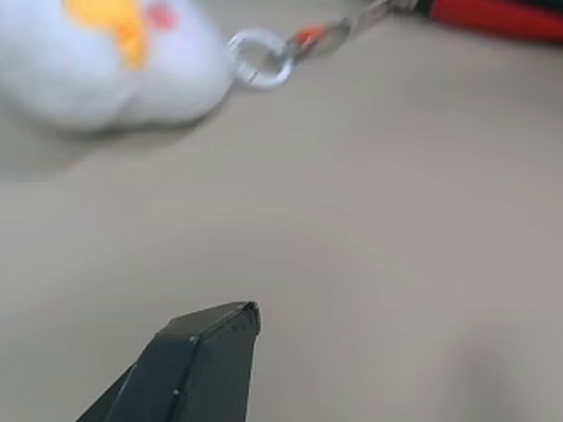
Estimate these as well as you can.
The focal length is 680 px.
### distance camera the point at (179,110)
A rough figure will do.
~20cm

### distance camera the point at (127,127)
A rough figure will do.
~21cm

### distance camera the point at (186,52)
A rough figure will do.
~19cm

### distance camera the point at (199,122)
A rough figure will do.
~21cm

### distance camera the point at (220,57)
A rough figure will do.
~20cm

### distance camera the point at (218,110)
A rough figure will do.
~22cm

